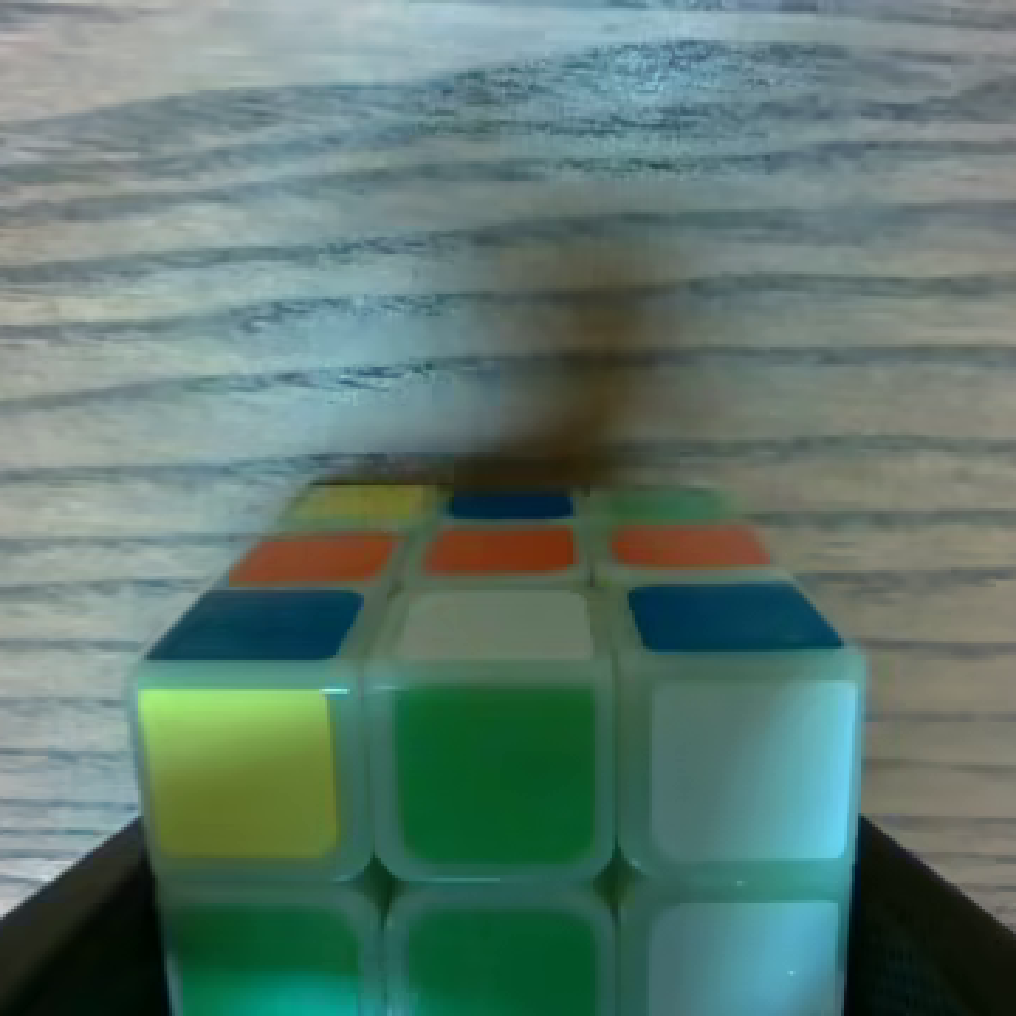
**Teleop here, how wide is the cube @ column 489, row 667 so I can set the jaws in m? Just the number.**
0.018

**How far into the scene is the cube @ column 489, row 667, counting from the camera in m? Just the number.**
0.069

